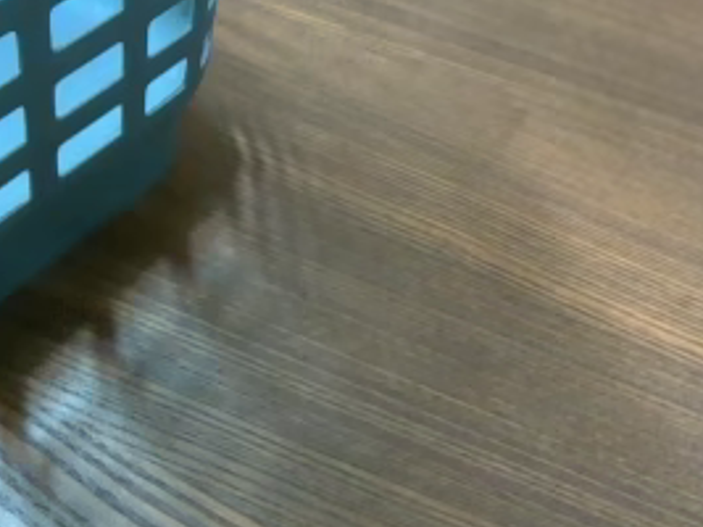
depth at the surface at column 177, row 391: 0.260 metres
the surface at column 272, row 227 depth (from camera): 0.309 metres
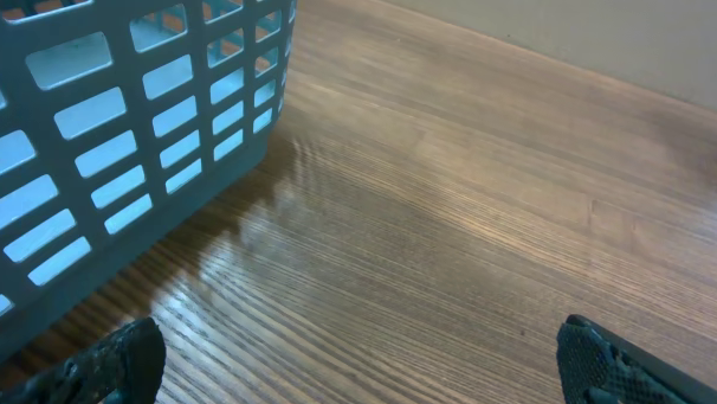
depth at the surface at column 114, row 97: 0.170 metres
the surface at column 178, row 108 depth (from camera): 0.202 metres
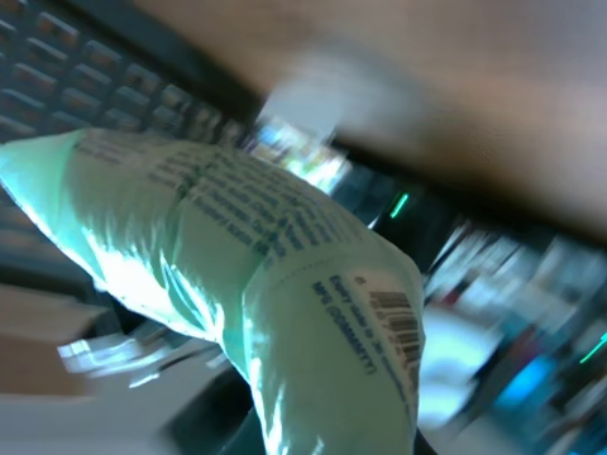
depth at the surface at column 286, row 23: 0.186 metres
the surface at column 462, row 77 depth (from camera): 0.140 metres
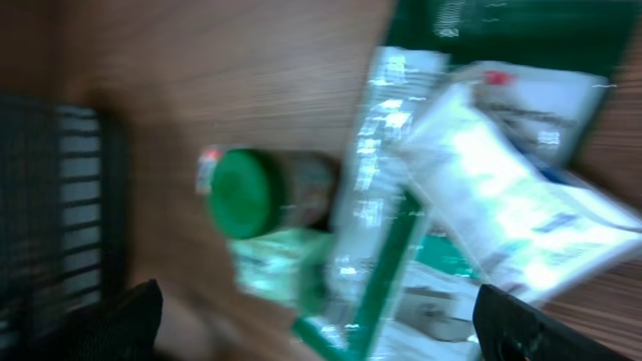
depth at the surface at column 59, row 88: 0.705 metres
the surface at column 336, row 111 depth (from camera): 0.274 metres
